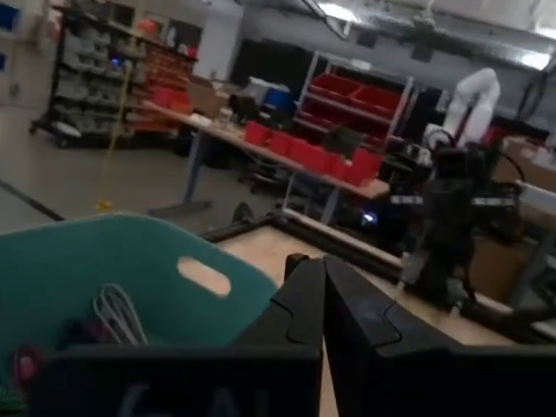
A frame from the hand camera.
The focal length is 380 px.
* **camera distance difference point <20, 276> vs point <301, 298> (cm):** 22
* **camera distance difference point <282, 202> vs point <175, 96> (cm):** 133
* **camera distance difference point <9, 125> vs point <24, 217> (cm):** 152
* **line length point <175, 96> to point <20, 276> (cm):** 308
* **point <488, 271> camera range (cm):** 218
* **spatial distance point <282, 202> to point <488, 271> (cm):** 263
